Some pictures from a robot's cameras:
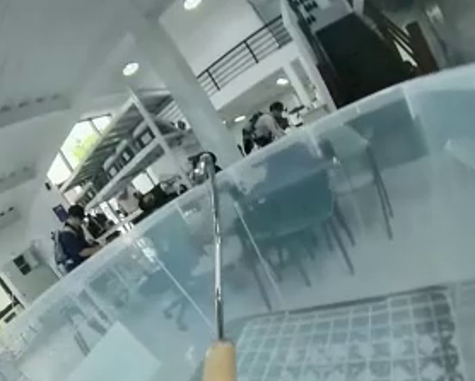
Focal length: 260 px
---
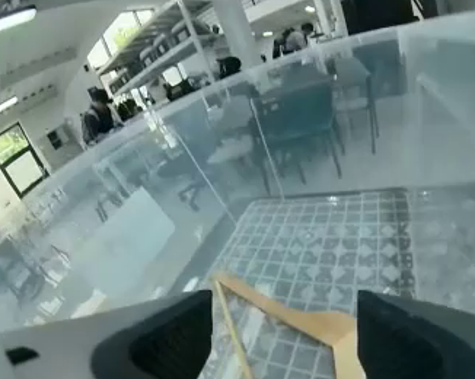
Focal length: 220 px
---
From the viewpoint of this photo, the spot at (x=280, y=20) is 6.9 m away.
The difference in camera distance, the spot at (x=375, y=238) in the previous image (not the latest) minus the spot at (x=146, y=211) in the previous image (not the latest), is -2.0 m.
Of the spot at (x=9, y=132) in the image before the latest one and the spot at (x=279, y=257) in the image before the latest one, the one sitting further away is the spot at (x=9, y=132) in the image before the latest one.
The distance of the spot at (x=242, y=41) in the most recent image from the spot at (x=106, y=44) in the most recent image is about 6.3 m.
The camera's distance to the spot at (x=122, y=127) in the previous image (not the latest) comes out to 2.6 m.
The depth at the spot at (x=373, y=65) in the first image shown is 4.6 m.
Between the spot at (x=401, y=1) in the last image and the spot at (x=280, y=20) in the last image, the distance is 5.0 m.
